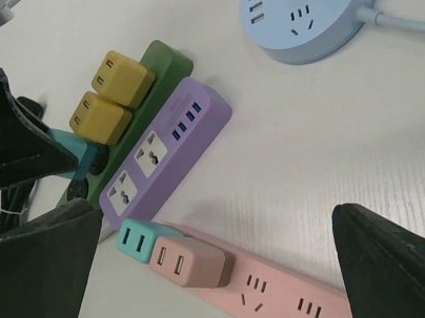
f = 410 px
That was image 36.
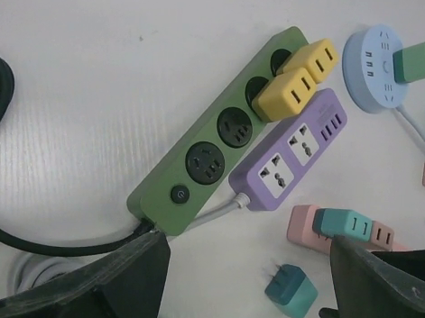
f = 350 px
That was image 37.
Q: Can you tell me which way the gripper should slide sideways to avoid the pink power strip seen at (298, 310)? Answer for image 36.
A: Left
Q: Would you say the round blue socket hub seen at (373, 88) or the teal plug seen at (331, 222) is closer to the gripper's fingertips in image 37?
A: The teal plug
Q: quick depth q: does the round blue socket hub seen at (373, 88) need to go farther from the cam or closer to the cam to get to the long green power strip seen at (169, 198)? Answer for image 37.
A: Closer
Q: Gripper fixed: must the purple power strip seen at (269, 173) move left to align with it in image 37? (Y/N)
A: Y
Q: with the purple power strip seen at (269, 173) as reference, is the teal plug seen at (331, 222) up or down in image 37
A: Down
